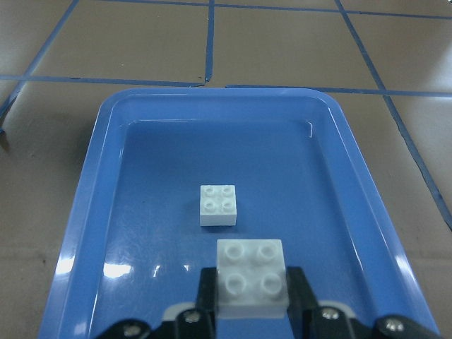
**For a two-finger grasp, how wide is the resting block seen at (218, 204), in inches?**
around 1.2 inches

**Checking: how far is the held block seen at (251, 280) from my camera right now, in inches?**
around 5.9 inches

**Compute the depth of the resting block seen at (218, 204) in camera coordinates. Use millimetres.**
around 287 millimetres

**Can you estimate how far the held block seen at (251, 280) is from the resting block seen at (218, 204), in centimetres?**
around 14.1 centimetres

